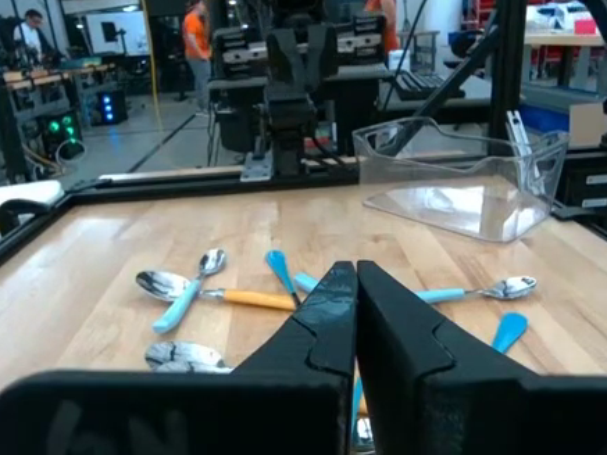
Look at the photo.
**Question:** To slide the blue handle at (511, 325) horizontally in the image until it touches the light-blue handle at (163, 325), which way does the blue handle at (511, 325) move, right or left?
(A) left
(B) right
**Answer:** (A)

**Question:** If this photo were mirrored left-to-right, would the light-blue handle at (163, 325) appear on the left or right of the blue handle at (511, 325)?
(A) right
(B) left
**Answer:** (A)

